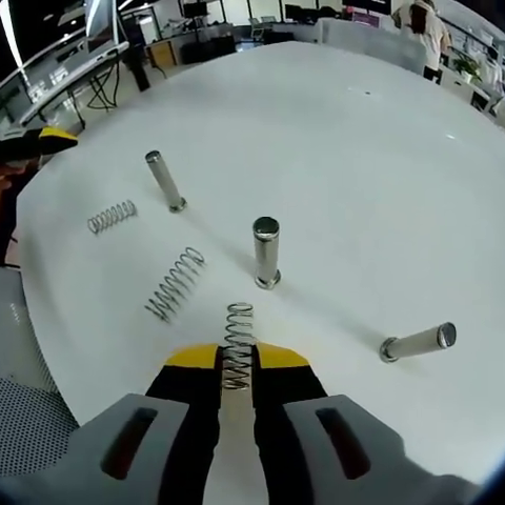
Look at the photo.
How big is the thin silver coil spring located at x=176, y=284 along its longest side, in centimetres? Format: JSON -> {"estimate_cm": 5.4}
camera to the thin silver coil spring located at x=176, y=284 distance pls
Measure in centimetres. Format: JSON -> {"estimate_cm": 15.1}
